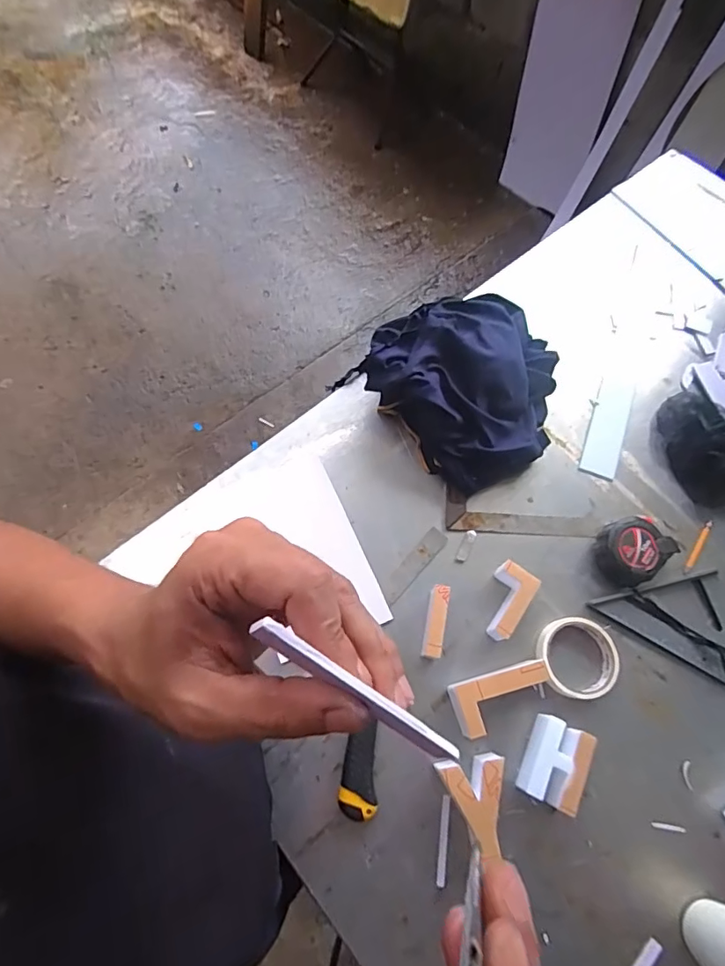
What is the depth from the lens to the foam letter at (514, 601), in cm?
61.4
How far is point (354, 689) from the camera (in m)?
0.165
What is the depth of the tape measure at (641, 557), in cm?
64.5
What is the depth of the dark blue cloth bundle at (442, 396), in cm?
69.9
